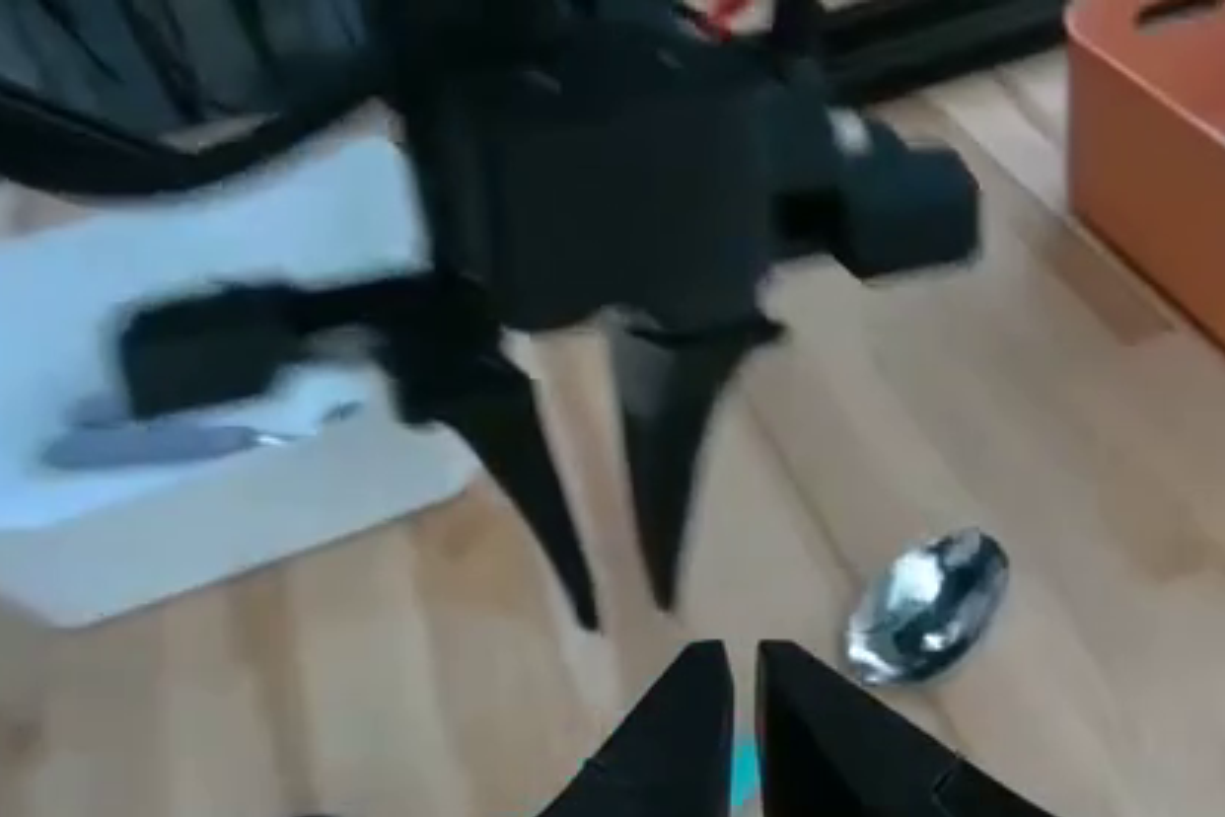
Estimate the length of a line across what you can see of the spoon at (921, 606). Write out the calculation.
True size ≈ 3.4 cm
Endpoints: (887, 572), (967, 652)
Apparent size = √((967 − 887)² + (652 − 572)²) = 113 px
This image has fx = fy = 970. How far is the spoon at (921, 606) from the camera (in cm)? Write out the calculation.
Distance from the camera = focal length × true size / apparent size = 970 × 3.4 / 113 = 29.2 cm
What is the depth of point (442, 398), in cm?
19.5
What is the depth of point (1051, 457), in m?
0.341
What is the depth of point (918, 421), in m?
0.360
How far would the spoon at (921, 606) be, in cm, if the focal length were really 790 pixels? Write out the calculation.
Distance from the camera = focal length × true size / apparent size = 790 × 3.4 / 113 = 23.8 cm
